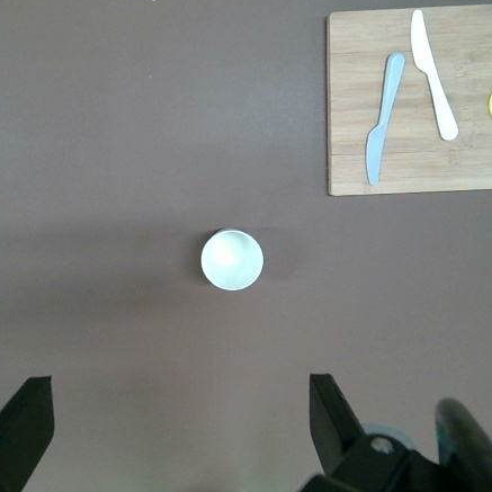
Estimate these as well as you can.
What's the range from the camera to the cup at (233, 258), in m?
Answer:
0.608 m
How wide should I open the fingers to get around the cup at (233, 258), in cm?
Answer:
8.2 cm
